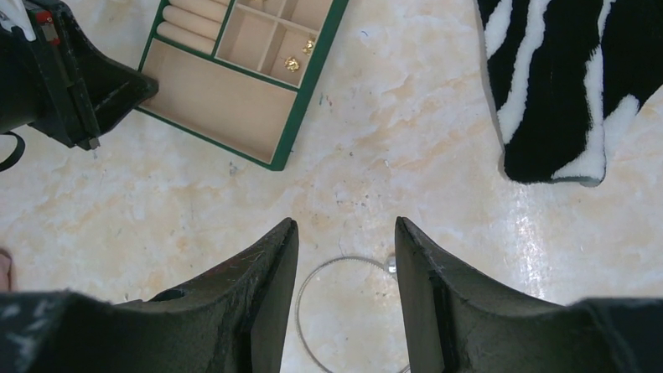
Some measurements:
left/right shift for the zebra cloth located at (x=593, y=33) (cm; use signs: + is left):
-15
gripper advance to level with the zebra cloth located at (x=593, y=33) (cm):
13
the green box located at (x=225, y=38) lateral side:
left
